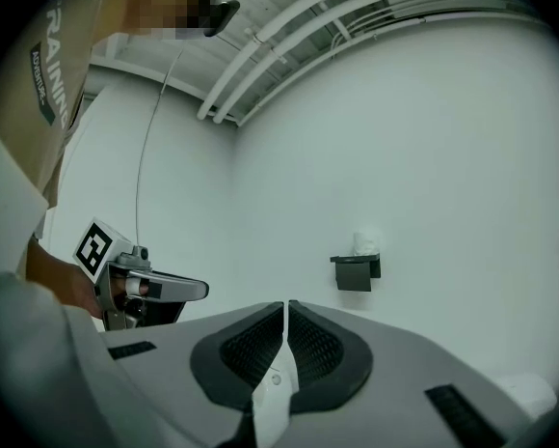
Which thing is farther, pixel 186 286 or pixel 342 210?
pixel 342 210

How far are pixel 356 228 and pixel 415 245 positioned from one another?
240 mm

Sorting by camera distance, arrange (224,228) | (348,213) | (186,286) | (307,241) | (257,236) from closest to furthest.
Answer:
(186,286), (348,213), (307,241), (257,236), (224,228)

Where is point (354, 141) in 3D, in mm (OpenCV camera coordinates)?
(357, -403, 604)

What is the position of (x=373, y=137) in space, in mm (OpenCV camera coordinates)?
(425, -399, 538)

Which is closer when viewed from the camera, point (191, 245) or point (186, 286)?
point (186, 286)

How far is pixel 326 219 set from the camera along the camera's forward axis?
66.5 cm

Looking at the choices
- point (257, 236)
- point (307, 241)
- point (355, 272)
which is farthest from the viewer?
point (257, 236)

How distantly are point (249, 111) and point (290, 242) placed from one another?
1522mm

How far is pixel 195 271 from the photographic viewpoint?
100.7cm

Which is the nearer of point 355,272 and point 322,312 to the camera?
point 322,312

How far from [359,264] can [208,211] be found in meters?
1.18

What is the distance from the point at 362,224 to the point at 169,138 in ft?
5.28

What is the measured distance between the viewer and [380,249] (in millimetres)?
480

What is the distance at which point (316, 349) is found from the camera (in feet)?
0.21

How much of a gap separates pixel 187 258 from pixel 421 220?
4.507 feet

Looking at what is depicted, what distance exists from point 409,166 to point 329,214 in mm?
399

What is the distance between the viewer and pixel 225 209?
1301 mm

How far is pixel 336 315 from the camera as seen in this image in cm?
7.9

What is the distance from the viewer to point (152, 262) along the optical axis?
2.695 ft

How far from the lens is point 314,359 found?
0.06m

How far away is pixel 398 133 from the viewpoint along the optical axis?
0.46 meters

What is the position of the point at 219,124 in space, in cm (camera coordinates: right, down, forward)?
(-69.4, -113.9, 142.6)
